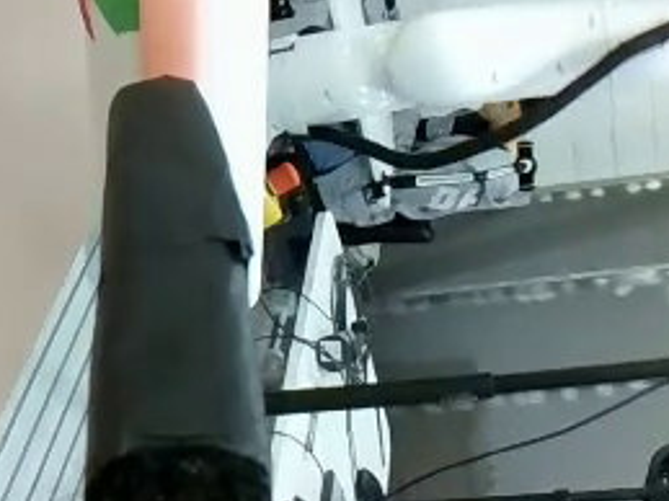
the spot at (585, 112) z-depth: 4357 millimeters
nearer the camera, the spot at (380, 401) or the black-handled roller at (169, 55): the black-handled roller at (169, 55)
3D distance between the black-handled roller at (169, 55) and the spot at (585, 112): 4414 millimeters
the spot at (437, 267) observed depth: 4366 millimeters
